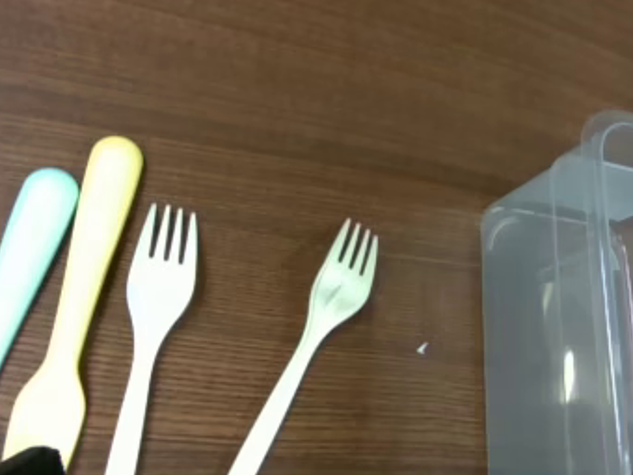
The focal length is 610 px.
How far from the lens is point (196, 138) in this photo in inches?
11.73

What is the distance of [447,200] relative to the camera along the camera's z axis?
0.339m

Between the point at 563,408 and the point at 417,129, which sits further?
the point at 417,129

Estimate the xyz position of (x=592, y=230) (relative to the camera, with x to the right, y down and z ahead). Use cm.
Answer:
(11.7, -0.3, 24.7)

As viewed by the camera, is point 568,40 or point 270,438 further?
point 568,40

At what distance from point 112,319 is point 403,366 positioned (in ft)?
0.458

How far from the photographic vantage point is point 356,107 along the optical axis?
335 mm

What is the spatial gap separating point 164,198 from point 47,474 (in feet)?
0.665

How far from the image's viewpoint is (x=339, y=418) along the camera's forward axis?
11.13 inches

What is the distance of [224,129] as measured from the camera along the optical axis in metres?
0.304

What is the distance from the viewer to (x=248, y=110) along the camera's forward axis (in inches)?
12.29

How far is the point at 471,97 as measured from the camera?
0.367 m

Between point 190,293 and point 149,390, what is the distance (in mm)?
44

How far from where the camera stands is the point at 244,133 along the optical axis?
1.009 feet

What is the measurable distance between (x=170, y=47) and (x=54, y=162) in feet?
0.269

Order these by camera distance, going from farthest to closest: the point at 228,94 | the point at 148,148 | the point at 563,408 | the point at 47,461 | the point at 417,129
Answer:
the point at 417,129
the point at 228,94
the point at 148,148
the point at 563,408
the point at 47,461

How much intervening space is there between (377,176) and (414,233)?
0.037 metres

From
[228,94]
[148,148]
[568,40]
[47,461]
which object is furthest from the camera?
[568,40]

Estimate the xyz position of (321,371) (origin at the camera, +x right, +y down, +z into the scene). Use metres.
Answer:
(0.003, 0.064, 0.286)

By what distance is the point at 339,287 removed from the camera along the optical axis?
0.286m

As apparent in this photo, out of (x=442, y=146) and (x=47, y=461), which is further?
(x=442, y=146)

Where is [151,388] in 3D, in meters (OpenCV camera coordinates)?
(-0.069, 0.064, 0.259)

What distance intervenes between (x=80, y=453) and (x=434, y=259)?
0.634 ft
